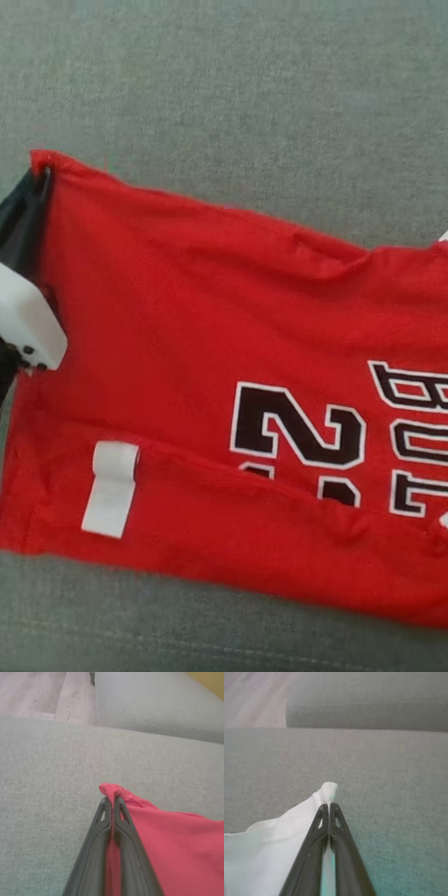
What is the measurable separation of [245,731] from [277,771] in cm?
14.3

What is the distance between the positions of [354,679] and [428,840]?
353 millimetres

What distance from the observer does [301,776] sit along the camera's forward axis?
0.189 m

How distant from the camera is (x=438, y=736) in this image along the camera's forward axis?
0.644 ft

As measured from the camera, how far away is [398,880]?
0.112 m

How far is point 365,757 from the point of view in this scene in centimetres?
19.2

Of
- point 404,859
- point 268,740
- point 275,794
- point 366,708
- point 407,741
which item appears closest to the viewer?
point 404,859

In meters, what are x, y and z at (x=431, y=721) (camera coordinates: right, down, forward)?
(0.183, -0.121, 0.313)

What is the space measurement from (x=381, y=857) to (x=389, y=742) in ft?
0.461

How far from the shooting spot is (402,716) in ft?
1.055

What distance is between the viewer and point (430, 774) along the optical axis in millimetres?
164

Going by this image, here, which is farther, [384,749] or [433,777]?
[384,749]

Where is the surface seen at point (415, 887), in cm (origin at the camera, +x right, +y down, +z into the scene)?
(5.9, 7.6, 10.8)

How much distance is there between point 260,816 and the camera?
16.3cm

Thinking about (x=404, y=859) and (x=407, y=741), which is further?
(x=407, y=741)

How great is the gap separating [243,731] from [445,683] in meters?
0.382

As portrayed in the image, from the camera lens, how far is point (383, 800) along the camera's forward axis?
0.152 meters

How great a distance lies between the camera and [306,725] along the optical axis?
38.6 cm

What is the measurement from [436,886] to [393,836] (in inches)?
1.76

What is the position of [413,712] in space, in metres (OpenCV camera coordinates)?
(0.150, -0.137, 0.313)

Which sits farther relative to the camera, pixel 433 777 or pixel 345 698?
pixel 345 698

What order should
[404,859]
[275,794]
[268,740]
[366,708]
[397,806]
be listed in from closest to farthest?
[404,859]
[397,806]
[275,794]
[268,740]
[366,708]

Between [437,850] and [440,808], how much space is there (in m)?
0.039
